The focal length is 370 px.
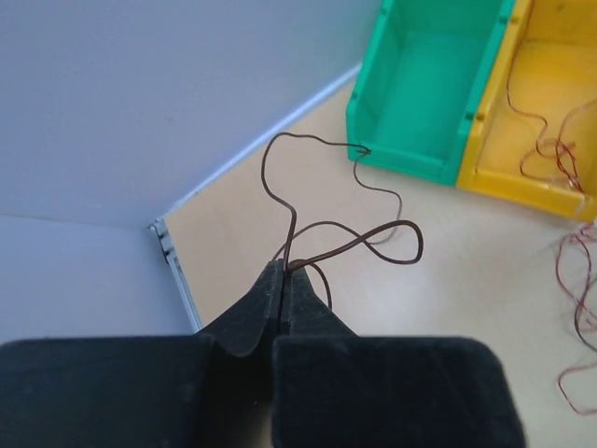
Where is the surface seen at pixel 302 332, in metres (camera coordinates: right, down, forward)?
(0.000, 0.022, 0.077)

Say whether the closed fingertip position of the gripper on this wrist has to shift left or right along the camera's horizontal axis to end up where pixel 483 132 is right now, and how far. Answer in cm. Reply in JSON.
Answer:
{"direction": "right", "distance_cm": 17.0}

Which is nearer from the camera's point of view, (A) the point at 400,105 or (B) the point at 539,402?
(B) the point at 539,402

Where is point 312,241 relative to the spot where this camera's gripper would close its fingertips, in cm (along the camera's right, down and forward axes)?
(1.9, -0.1, 31.2)

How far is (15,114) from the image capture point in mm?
310

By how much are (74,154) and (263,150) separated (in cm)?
22.6

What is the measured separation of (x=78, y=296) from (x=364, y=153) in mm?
384

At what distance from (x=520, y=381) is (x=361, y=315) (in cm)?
17.0

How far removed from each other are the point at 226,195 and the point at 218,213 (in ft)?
0.091

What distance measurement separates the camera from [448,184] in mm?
370

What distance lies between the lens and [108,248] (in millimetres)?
521

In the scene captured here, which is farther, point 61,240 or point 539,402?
point 61,240

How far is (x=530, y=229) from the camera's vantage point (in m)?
0.364

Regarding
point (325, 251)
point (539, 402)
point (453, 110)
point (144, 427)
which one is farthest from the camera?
point (325, 251)

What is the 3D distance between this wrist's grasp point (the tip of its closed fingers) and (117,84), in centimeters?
28.2

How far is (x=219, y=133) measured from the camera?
464 mm

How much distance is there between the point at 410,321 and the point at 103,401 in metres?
0.407

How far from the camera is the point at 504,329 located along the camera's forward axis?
0.365 m

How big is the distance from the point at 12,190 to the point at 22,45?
0.192 meters

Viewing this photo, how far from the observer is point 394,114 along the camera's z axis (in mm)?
426

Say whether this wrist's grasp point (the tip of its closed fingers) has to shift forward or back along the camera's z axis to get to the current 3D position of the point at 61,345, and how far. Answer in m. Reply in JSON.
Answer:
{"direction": "back", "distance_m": 0.116}

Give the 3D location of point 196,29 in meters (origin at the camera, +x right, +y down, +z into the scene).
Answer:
(-0.091, -0.173, 0.313)

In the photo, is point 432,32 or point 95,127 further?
point 432,32

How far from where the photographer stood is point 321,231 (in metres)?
0.457

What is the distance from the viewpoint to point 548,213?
0.358m

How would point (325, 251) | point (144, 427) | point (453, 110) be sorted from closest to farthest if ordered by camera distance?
point (144, 427) < point (453, 110) < point (325, 251)

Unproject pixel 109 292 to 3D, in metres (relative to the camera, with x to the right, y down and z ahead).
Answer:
(-0.257, 0.085, 0.486)
